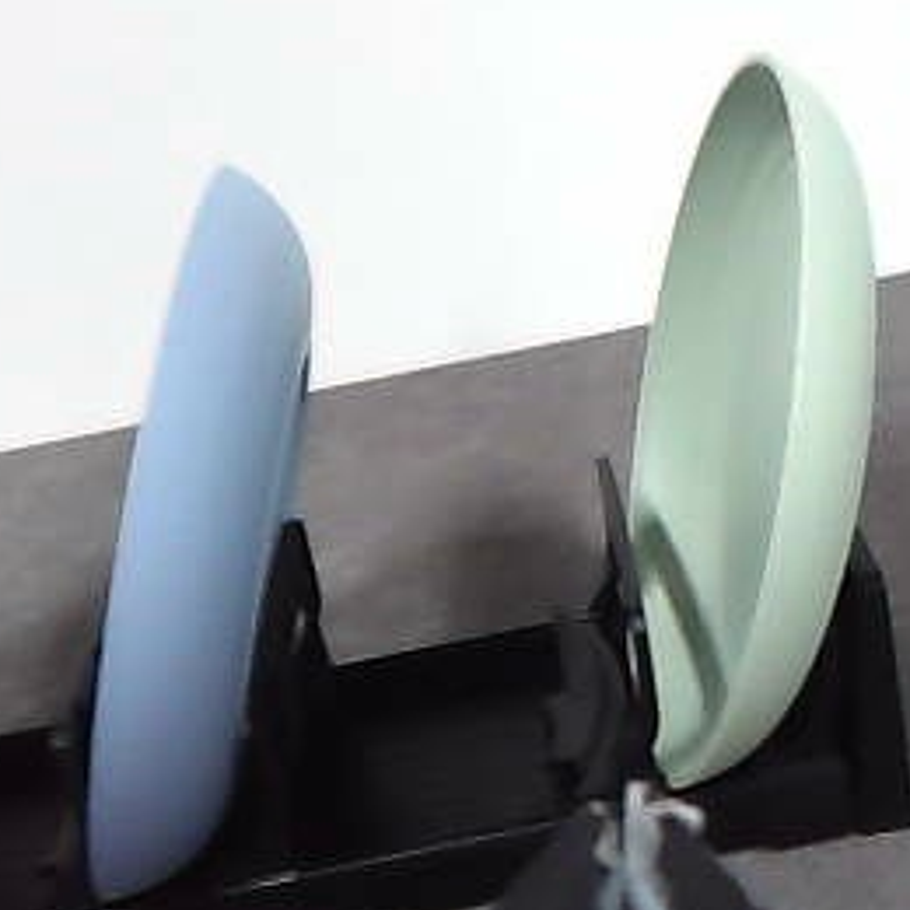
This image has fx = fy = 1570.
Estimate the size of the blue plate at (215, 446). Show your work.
Physical size ≈ 17.6 cm
Opposite edges: (134, 889), (266, 194)
Size in the image = √((266 - 134)² + (889 - 194)²) = 707 px
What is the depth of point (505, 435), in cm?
70.6
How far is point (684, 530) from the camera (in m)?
0.518
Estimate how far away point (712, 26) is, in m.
0.733
